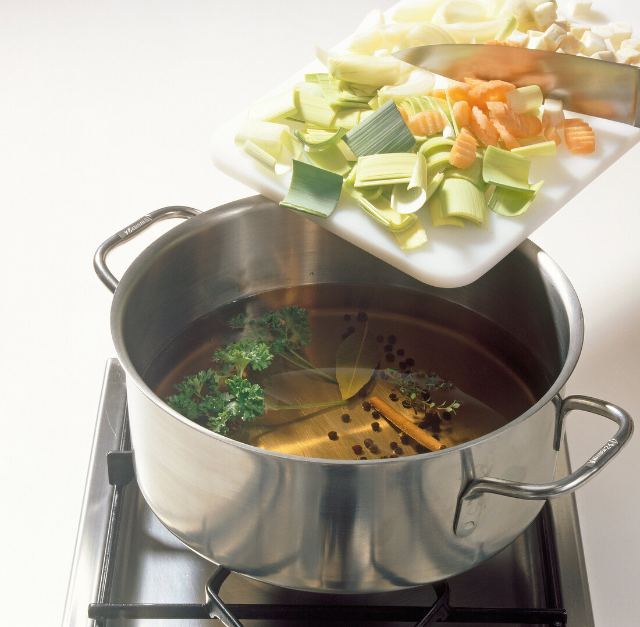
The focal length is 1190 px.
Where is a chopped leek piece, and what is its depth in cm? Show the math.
Pixel: (381, 133)
Edges: (345, 142), (408, 127)
Size in the image = √((408 - 345)² + (142 - 127)²) = 65 px
Physical size ≈ 3.6 cm
Depth = focal length · physical size / size in the image = 1190 · 3.6 / 65 = 65.9 cm
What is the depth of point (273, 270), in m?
0.740
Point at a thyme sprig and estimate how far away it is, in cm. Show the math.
Pixel: (422, 391)
Edges: (386, 371), (456, 409)
Size in the image = √((456 - 386)² + (409 - 371)²) = 80 px
Physical size ≈ 4.5 cm
Depth = focal length · physical size / size in the image = 1190 · 4.5 / 80 = 66.9 cm
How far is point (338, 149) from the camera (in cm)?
67.9
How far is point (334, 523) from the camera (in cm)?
53.9
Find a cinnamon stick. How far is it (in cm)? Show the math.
Pixel: (405, 424)
Edges: (369, 398), (441, 449)
Size in the image = √((441 - 369)² + (449 - 398)²) = 88 px
Physical size ≈ 4.9 cm
Depth = focal length · physical size / size in the image = 1190 · 4.9 / 88 = 66.3 cm
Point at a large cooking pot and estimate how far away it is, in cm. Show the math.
Pixel: (317, 491)
Edges: (114, 338), (567, 491)
Size in the image = √((567 - 114)² + (491 - 338)²) = 478 px
Physical size ≈ 22.6 cm
Depth = focal length · physical size / size in the image = 1190 · 22.6 / 478 = 56.3 cm
